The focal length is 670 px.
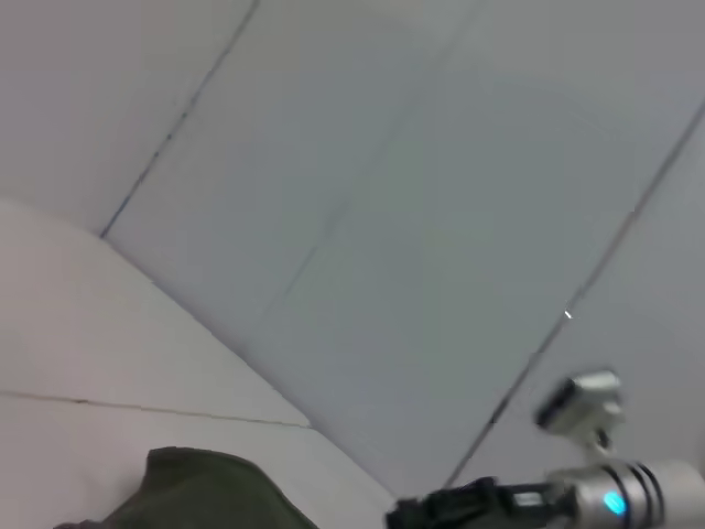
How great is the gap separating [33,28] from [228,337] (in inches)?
21.08

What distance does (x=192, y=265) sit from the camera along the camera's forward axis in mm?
1154

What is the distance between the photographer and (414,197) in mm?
1015

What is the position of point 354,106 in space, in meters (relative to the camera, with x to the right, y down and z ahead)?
(0.015, -0.265, 1.094)

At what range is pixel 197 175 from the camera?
3.895ft

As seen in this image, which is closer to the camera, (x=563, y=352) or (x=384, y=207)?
(x=563, y=352)

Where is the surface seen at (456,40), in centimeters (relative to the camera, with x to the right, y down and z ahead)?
(17.3, -35.5, 104.8)

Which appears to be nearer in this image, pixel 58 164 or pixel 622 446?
pixel 622 446

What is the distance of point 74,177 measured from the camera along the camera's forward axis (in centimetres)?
113.5

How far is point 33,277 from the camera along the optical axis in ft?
2.57

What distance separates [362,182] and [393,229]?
0.10m

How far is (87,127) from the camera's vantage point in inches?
43.45

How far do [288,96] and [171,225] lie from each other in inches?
11.99

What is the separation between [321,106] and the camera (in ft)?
3.67

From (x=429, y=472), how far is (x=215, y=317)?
0.43 meters

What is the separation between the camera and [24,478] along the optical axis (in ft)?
1.37

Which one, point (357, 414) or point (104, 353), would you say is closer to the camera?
point (104, 353)
